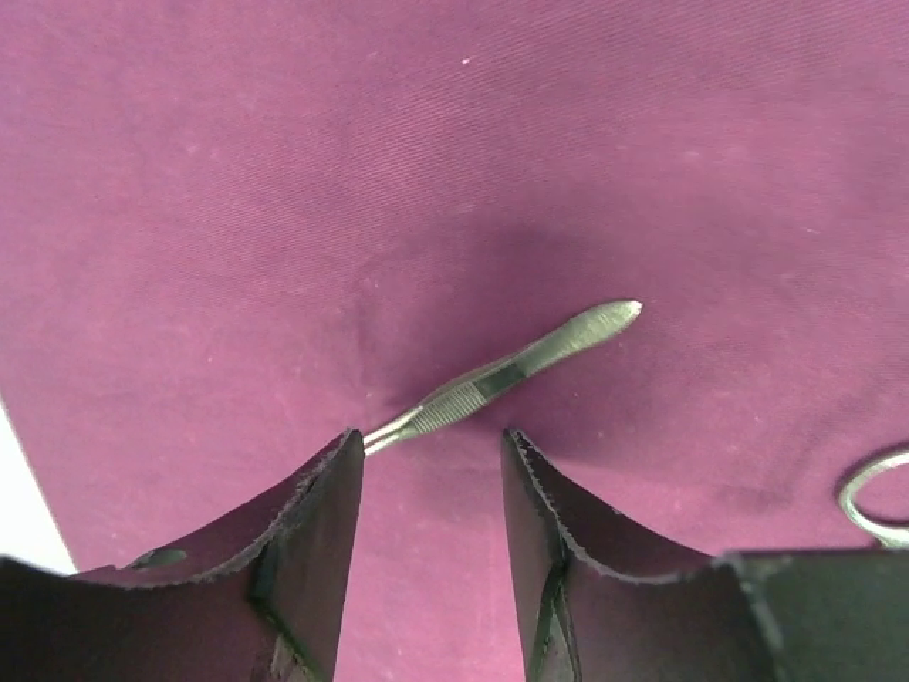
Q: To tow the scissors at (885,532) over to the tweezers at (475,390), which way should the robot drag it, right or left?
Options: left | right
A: left
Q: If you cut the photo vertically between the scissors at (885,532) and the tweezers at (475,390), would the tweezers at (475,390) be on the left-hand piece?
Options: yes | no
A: yes
